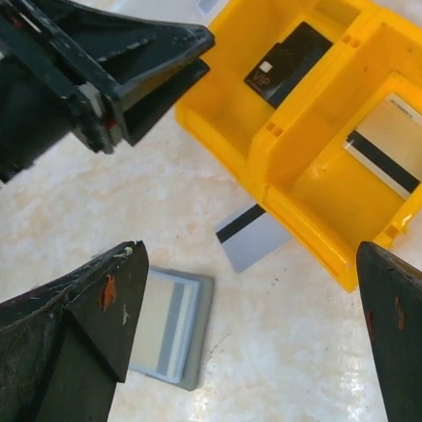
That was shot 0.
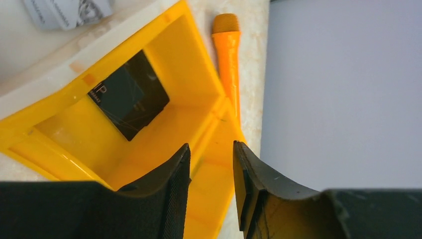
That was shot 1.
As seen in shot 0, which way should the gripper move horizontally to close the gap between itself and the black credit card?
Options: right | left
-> right
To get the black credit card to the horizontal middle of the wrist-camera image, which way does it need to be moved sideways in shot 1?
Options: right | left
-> right
